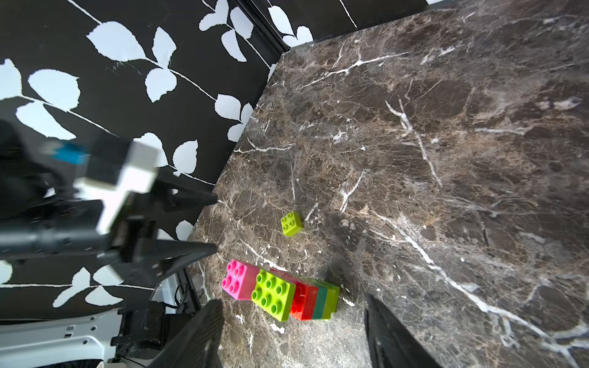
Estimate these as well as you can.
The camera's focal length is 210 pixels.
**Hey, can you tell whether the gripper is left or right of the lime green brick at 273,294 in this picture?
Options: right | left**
right

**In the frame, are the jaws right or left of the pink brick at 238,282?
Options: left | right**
right

